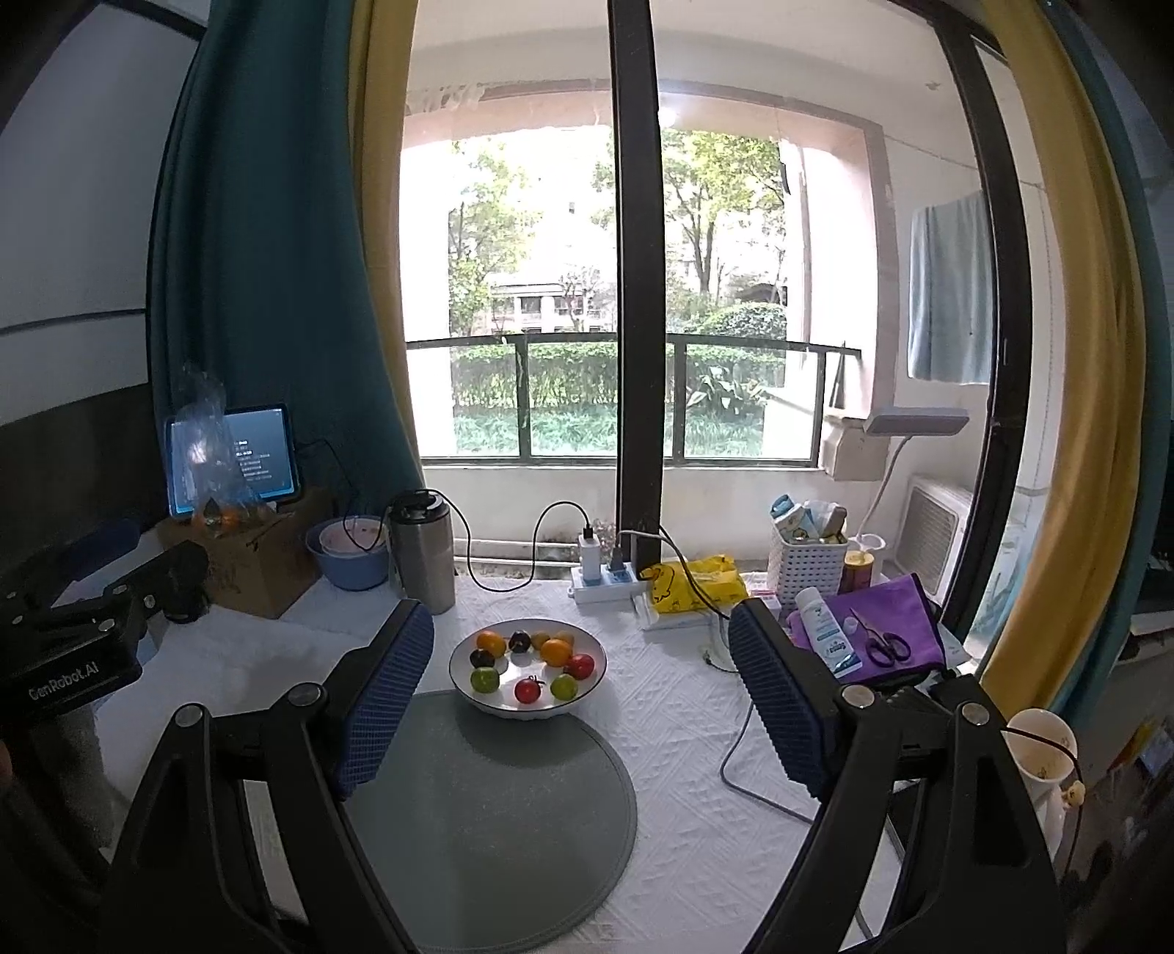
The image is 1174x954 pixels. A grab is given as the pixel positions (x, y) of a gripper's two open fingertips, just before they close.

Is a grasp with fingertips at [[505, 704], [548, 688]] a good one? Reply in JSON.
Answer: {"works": true}

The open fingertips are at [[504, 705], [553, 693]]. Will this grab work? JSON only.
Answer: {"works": false, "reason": "blocked"}

